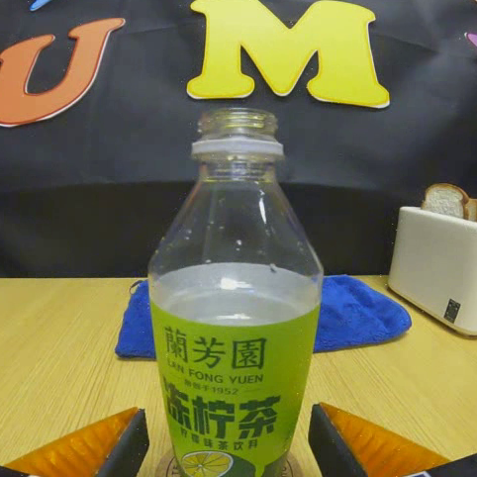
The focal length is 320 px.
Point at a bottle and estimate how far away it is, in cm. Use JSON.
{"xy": [237, 267], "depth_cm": 8.8}
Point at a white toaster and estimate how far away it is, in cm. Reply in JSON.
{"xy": [460, 257], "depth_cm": 29.0}
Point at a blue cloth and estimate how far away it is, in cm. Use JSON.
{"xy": [364, 320], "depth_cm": 31.9}
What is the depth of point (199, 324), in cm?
8.8
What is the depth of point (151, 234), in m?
0.469
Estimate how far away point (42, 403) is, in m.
0.206
